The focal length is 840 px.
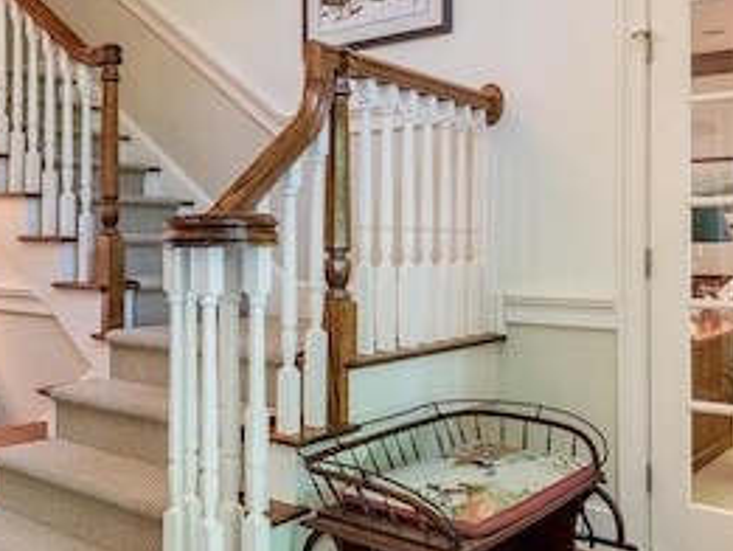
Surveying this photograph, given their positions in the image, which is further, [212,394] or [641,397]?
[641,397]

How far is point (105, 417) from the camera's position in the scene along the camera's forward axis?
2.67 meters

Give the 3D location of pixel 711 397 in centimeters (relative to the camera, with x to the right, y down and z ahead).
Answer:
(104, 38, 293)

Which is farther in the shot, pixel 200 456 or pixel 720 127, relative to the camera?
pixel 720 127

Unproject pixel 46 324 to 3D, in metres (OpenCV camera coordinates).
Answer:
(-1.39, 0.22, 3.45)

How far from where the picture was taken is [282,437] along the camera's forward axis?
86.5 inches

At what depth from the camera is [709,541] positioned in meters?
2.94

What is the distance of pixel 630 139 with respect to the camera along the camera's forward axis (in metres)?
2.96

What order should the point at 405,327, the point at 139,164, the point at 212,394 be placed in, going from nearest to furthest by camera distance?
the point at 212,394, the point at 405,327, the point at 139,164

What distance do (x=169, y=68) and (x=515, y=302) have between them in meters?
2.00

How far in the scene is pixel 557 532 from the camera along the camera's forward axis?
264 cm

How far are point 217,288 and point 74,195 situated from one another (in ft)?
6.05

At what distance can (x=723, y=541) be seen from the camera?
2.92 meters

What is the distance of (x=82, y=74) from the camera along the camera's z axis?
326 cm

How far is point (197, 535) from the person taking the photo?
186 cm

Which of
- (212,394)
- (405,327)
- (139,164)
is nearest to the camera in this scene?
(212,394)

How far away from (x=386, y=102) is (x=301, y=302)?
1.24m

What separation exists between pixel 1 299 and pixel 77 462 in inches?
54.7

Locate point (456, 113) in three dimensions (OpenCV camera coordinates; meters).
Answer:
(0.28, -0.55, 2.96)

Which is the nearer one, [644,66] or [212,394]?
[212,394]

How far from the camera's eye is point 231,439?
191 cm

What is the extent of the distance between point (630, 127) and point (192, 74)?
76.9 inches

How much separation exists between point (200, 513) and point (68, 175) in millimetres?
1916
